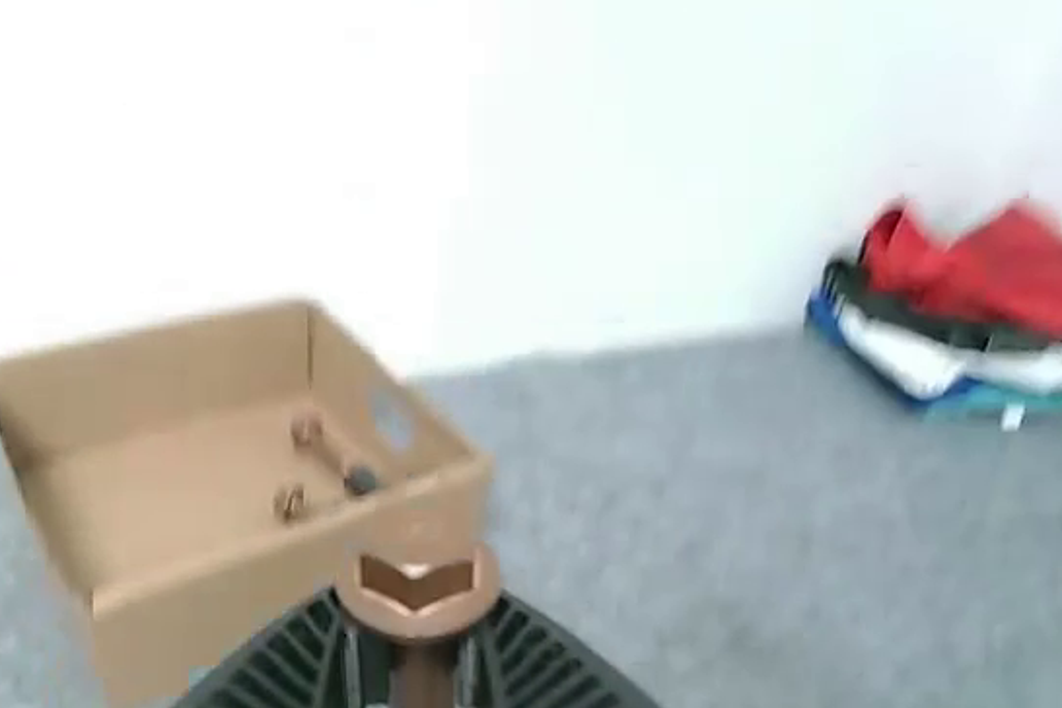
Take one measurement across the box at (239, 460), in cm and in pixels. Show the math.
Physical size ≈ 19.9 cm
Edges: (43, 546), (406, 387)
Size in pixels = √((406 − 43)² + (546 − 387)²) = 396 px
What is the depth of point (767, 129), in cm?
60.1
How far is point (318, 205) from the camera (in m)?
0.505
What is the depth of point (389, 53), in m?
0.471
